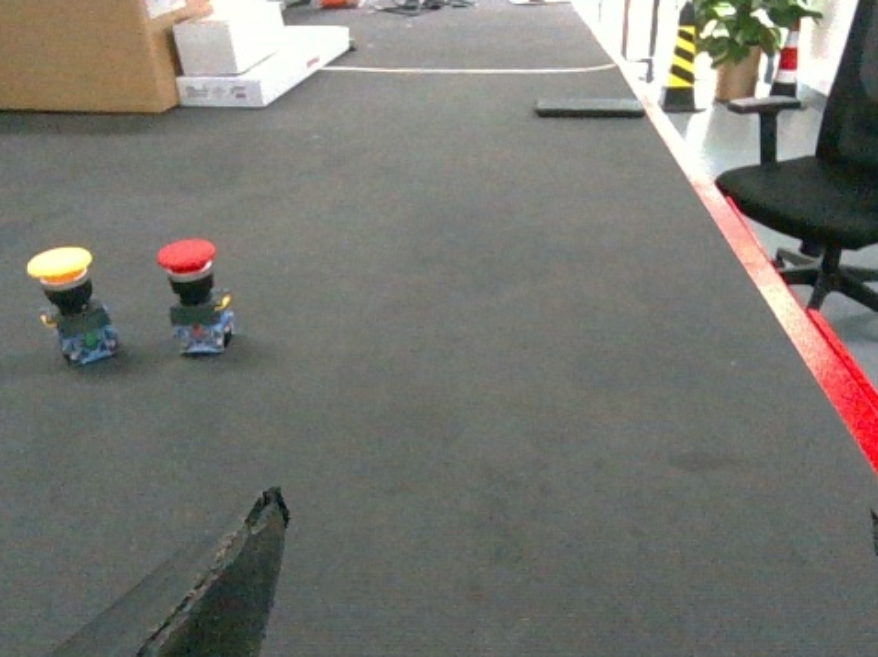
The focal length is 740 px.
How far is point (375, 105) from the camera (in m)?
1.17
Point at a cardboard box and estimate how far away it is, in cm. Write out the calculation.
Location: (225, 43)
Edges: (224, 14), (240, 72)
Size in the image = sqrt((240 - 224)^2 + (72 - 14)^2) = 60 px
True size: about 8.8 cm
Depth = focal length * true size / size in the image = 740 * 8.8 / 60 = 108.5 cm
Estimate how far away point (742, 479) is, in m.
0.42
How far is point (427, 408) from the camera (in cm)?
48.0
